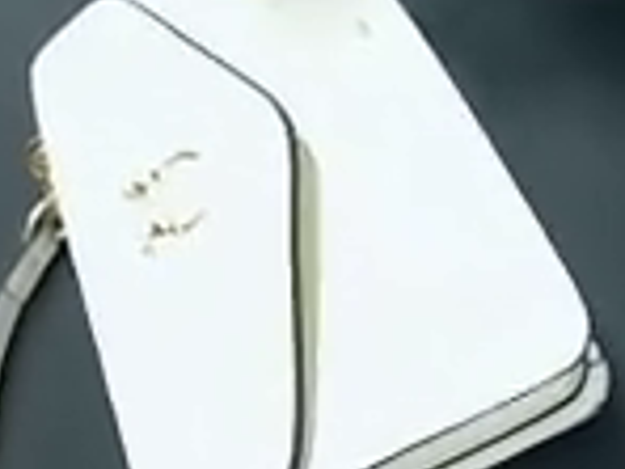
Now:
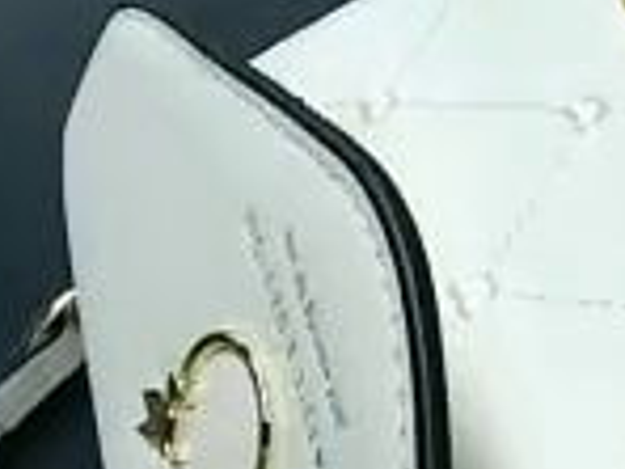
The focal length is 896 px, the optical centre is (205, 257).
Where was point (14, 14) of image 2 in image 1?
out of view
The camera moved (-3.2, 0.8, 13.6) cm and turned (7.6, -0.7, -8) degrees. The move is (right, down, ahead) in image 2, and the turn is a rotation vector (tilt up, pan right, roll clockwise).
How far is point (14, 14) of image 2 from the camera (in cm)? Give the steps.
Same point in image 1: out of view, so can't triangulate
Estimated depth ≈ 33.3 cm
